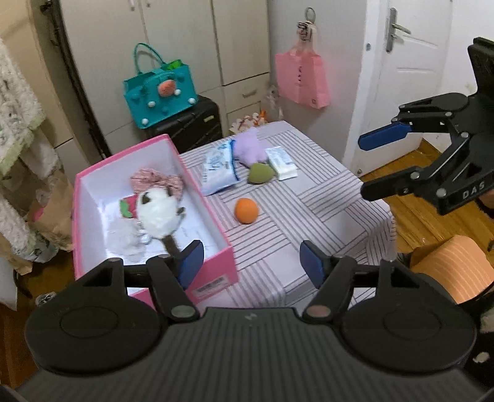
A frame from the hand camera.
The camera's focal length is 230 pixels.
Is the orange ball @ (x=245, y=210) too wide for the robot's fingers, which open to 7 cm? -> No
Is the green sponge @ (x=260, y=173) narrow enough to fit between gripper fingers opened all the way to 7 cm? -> Yes
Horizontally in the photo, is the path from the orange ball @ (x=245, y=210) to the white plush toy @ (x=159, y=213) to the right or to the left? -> Left
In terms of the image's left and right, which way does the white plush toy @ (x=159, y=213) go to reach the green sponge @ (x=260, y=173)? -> Right
